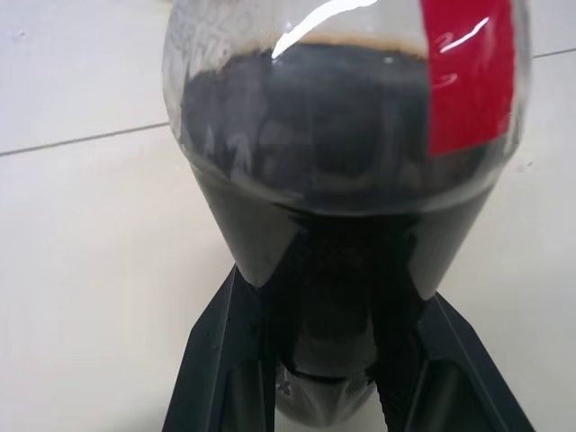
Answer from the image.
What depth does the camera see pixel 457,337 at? The depth is 6.8 cm.
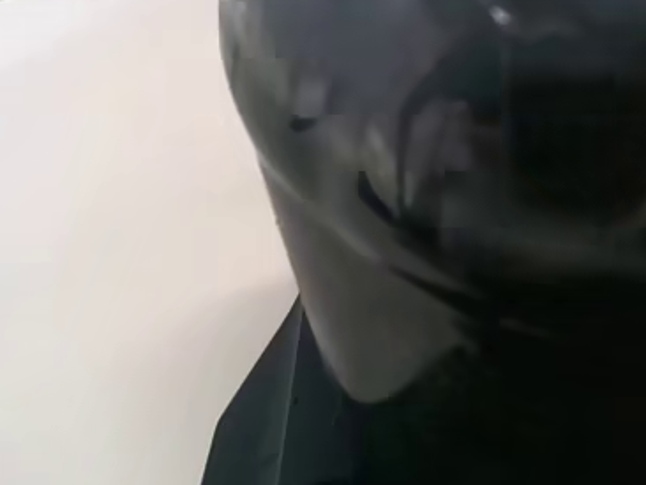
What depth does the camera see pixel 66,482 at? The depth is 12.7 cm.
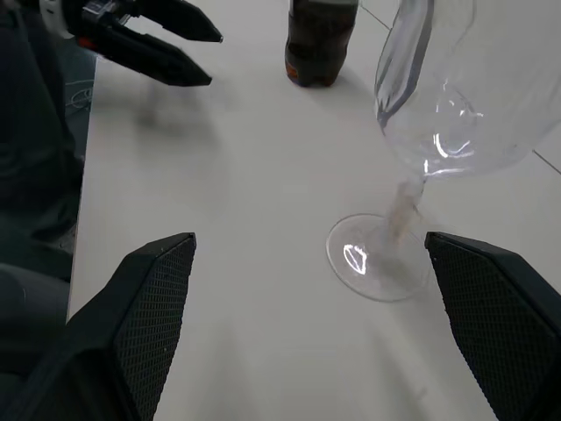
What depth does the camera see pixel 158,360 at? The depth is 7.2 cm.
